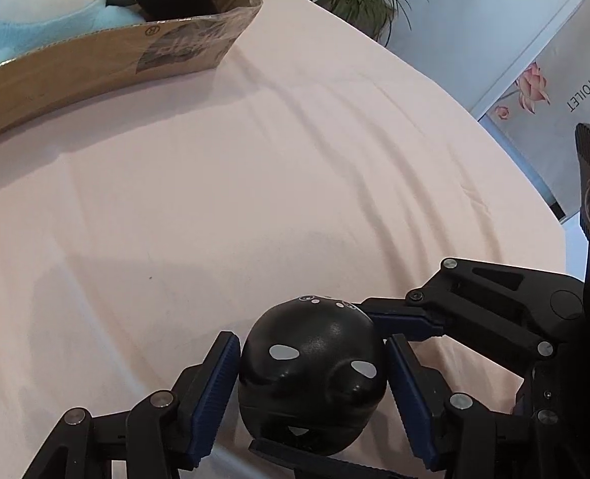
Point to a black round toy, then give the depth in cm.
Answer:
(312, 379), 9.1 cm

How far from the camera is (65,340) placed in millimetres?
105

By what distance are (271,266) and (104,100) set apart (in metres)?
0.176

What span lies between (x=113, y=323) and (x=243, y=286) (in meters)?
0.066

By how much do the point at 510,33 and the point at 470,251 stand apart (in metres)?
1.609

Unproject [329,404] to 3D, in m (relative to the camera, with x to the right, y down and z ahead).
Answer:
(0.011, 0.053, 0.089)

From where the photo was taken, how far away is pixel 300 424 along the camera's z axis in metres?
0.094

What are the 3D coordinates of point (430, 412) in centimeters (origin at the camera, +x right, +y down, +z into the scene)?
(3.6, 4.6, 6.8)

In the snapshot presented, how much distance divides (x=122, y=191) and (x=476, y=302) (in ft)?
0.625

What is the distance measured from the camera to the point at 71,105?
0.553 ft

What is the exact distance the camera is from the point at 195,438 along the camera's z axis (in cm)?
6.6

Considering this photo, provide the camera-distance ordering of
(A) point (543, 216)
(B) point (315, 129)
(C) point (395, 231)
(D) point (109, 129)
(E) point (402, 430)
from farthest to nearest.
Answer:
1. (A) point (543, 216)
2. (B) point (315, 129)
3. (C) point (395, 231)
4. (D) point (109, 129)
5. (E) point (402, 430)

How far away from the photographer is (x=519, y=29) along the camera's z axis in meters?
0.982

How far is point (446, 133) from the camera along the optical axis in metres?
0.368

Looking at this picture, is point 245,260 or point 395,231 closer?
point 245,260

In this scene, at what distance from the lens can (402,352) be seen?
99 mm

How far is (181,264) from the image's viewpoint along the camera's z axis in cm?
14.7

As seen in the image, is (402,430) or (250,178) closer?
(402,430)
